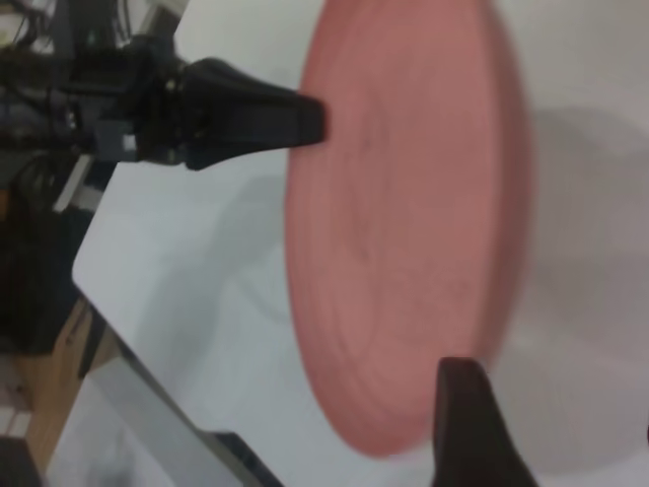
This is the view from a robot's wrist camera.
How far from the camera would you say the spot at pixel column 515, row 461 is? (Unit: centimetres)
8.9
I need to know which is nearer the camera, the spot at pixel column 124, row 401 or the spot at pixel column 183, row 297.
spot at pixel column 183, row 297
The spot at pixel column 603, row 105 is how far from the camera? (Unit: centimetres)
34.8
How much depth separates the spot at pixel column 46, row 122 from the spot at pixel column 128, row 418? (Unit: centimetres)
96.9
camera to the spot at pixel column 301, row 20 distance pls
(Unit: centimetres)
59.5
